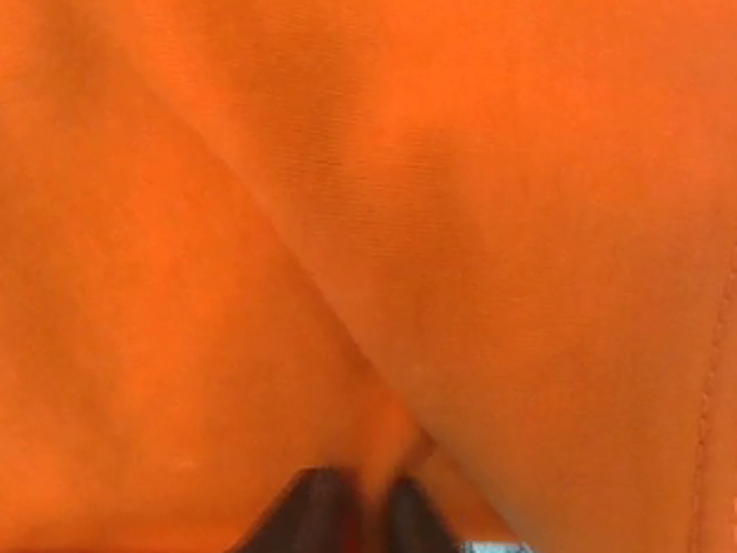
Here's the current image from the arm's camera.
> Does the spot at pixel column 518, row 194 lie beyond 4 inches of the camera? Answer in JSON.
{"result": true}
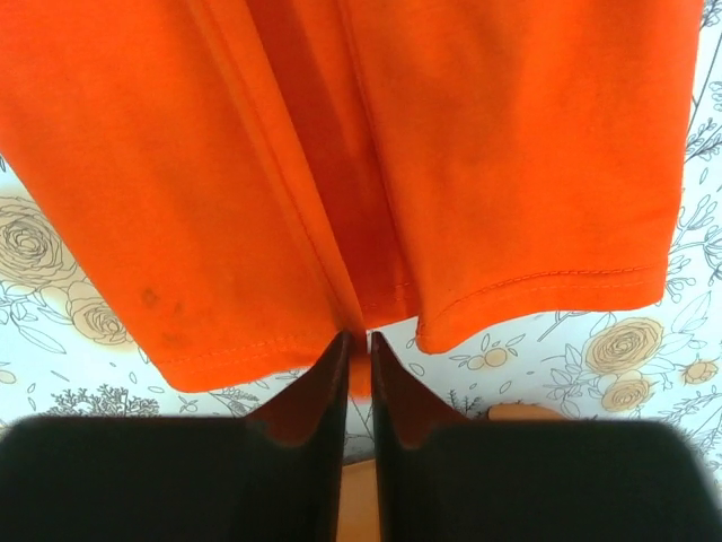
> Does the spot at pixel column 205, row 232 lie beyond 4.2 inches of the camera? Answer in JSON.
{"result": true}
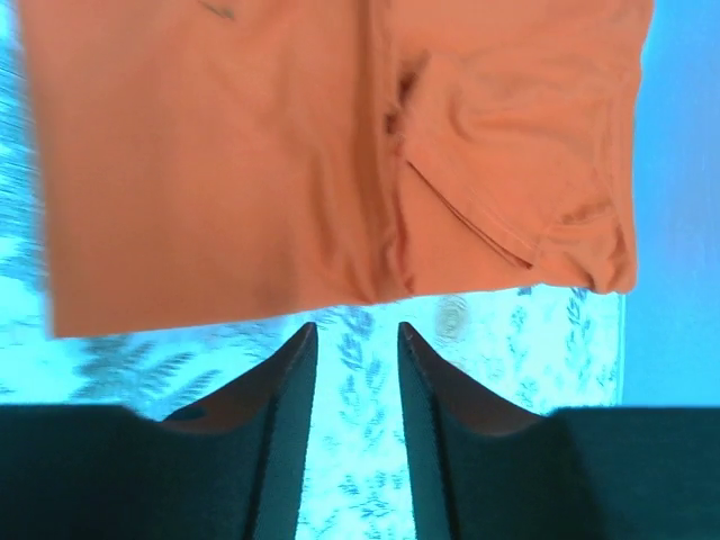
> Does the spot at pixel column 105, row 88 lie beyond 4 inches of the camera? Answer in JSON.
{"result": true}
